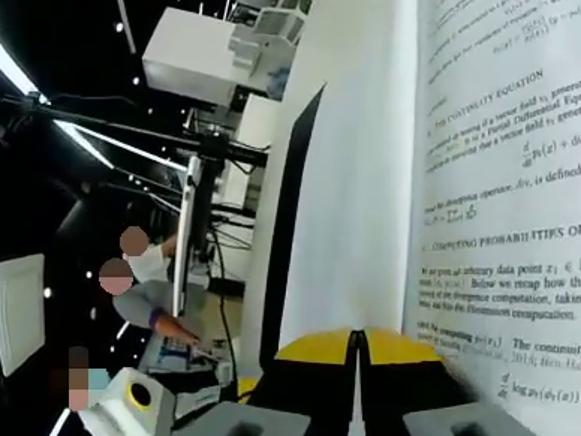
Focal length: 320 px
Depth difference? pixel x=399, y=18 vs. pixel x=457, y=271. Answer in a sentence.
My estimate is 6.7 centimetres.
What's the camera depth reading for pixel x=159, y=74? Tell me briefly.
Estimated at 414.1 centimetres.
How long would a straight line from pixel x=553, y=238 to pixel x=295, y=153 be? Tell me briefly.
Best guess: 33.0 centimetres.
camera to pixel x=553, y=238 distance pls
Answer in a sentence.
It's 5.4 centimetres away.
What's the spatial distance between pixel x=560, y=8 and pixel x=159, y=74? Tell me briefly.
Straight line: 503.9 centimetres.
